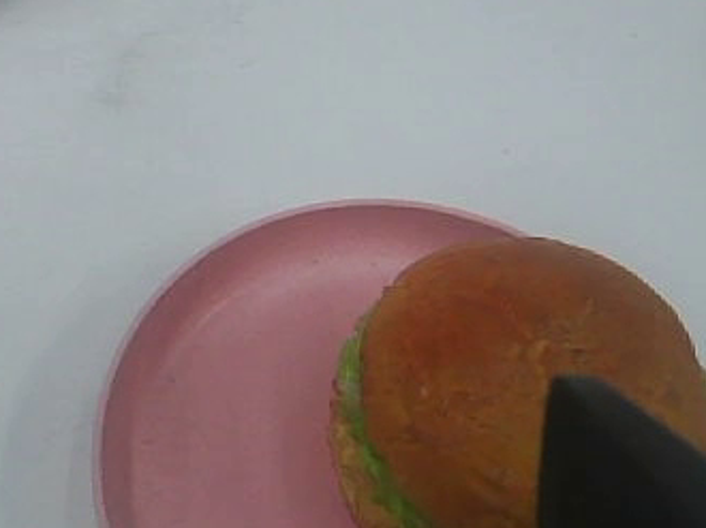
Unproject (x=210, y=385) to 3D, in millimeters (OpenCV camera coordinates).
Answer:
(-53, 45, 398)

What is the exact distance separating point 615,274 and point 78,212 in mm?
229

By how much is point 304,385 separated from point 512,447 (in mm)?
120

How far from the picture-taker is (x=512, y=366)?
1.011 ft

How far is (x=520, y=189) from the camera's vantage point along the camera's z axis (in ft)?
1.591

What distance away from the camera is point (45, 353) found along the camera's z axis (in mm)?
407

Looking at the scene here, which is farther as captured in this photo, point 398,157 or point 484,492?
point 398,157

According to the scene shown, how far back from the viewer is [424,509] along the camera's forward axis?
31.4 cm

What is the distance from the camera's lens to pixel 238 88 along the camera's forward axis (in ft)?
1.658

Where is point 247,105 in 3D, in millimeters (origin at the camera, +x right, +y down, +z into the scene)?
(-50, -75, 499)

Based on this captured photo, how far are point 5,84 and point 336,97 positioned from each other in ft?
0.521

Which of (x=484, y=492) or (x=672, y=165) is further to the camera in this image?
(x=672, y=165)

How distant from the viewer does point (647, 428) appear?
0.368 feet

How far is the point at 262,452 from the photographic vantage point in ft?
1.263

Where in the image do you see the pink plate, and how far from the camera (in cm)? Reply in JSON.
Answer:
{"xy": [225, 492], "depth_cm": 37.5}

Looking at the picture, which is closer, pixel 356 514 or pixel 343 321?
pixel 356 514

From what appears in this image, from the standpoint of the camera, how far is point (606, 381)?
0.308 m

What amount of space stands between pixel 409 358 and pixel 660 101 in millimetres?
270
